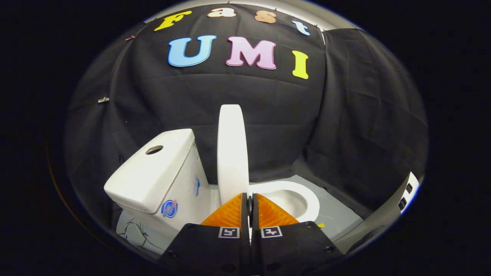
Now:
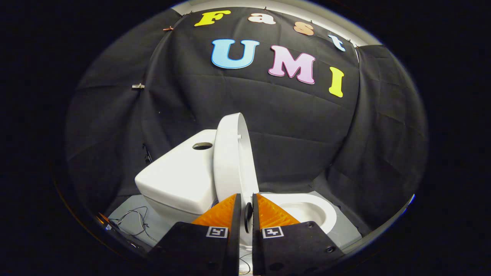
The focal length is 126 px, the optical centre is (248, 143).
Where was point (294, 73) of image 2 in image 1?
[254, 61]
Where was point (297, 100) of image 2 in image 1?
[258, 87]
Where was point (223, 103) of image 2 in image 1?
[183, 101]
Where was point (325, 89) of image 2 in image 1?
[289, 73]
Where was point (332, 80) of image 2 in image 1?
[295, 63]
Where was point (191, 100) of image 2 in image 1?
[153, 103]
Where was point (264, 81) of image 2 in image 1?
[222, 72]
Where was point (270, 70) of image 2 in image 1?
[227, 61]
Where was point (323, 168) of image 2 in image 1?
[299, 151]
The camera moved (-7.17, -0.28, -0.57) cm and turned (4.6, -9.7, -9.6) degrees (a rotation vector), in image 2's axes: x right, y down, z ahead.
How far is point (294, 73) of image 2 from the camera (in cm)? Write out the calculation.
Match in image 1: (254, 61)
Lens distortion: too large to triangulate
Depth ≈ 68.8 cm
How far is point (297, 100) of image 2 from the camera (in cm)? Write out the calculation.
Match in image 1: (258, 87)
Lens distortion: too large to triangulate
Depth ≈ 76.0 cm
